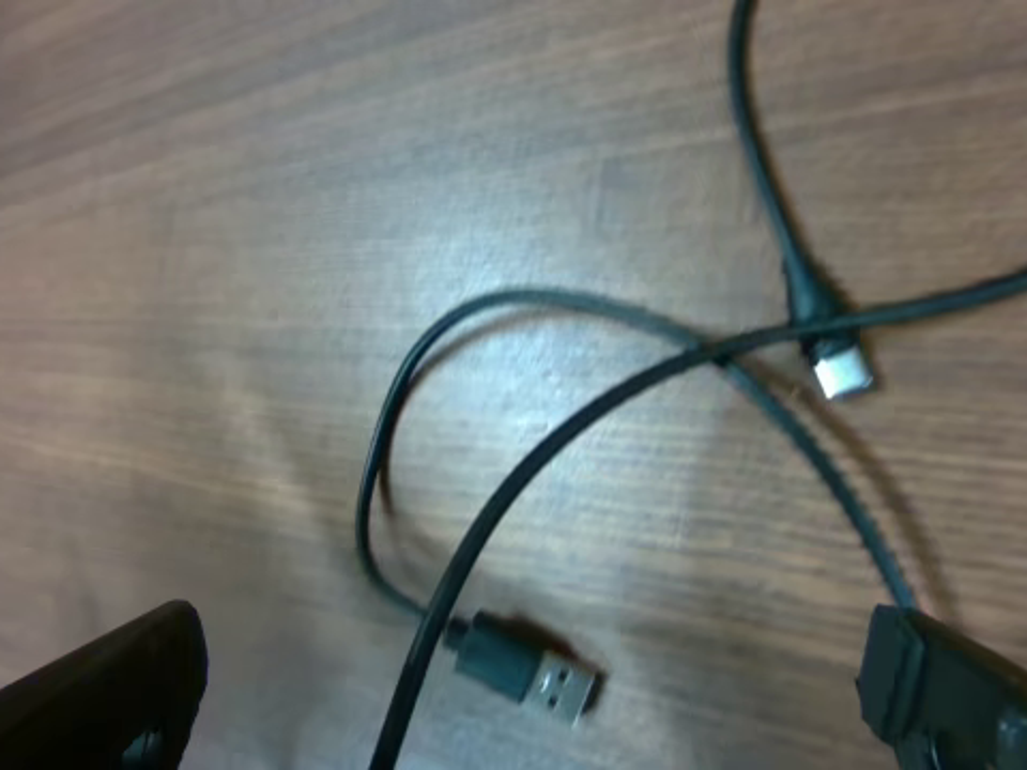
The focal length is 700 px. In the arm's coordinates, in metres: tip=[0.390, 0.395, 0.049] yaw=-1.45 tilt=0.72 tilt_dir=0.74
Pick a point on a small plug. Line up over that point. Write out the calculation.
Small plug: at (520, 664)
Spot straight below the gripper: (670, 585)
Gap right in the image ≈ -0.030 m
Gap up in the image ≈ -0.018 m
Image right, in the arm's axes = (cos(yaw), sin(yaw)) = (cos(-1.45), sin(-1.45)) = (0.121, -0.993)
Image up, in the arm's axes = (-sin(yaw), cos(yaw)) = (0.993, 0.121)
Move = gap right × image right + gap up × image up = -0.030 × (0.121, -0.993) + (-0.018) × (0.993, 0.121) = (-0.022, 0.028) m
Target = tip + move = (0.390, 0.395) + (-0.022, 0.028) = (0.368, 0.423) m
Length of the move = √((-0.022)² + 0.028²) = 0.036 m
Lined up to begin with (within 0.02 m)? 0.036 ≥ 0.02, so no
